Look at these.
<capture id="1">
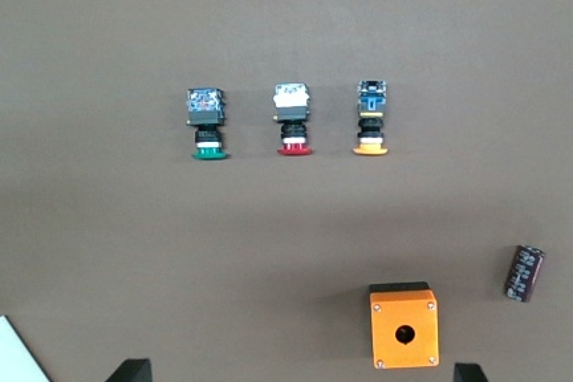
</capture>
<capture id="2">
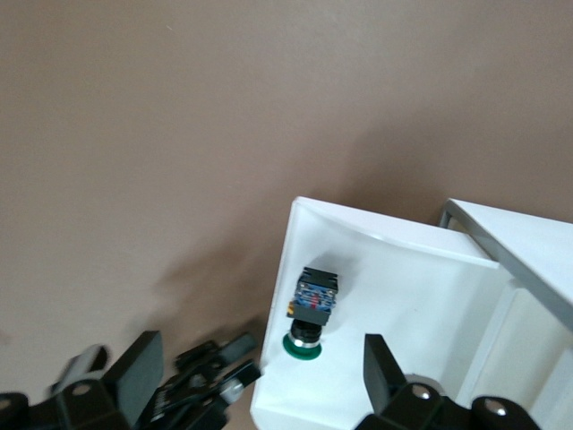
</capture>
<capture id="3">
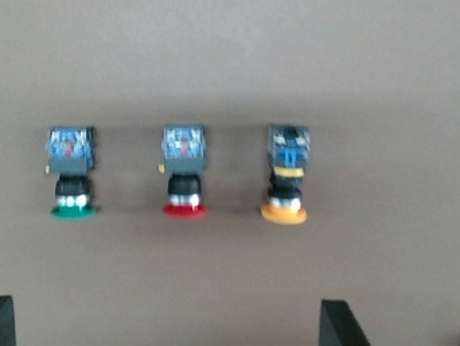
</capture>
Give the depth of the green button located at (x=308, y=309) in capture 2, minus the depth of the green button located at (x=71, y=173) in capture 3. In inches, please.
-5.2
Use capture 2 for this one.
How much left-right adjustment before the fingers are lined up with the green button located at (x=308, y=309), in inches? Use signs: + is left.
-1.2
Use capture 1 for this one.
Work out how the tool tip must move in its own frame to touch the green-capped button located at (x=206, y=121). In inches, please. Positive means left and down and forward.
[5.3, -3.4, 16.4]
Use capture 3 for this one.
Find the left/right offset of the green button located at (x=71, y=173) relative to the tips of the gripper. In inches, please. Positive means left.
3.9
